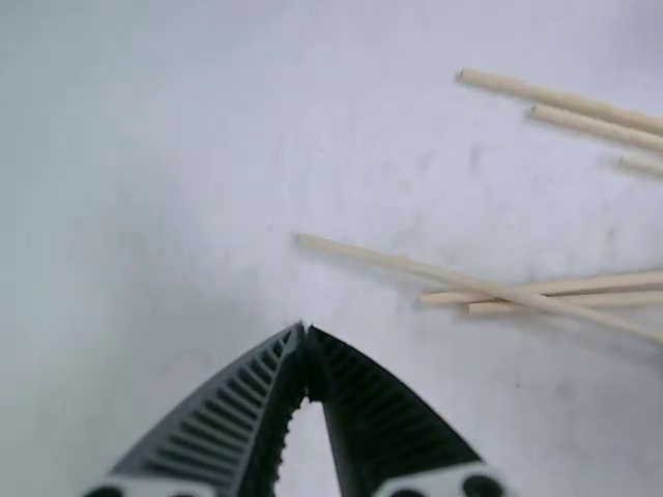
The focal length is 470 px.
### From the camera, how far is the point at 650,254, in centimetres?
~18.1 centimetres

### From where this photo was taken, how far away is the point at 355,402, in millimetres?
~103 millimetres

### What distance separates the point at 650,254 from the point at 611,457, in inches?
~3.0 inches

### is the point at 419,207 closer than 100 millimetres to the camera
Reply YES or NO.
NO

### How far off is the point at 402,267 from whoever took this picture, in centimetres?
~19.2 centimetres

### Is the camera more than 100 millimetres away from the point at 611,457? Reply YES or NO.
YES

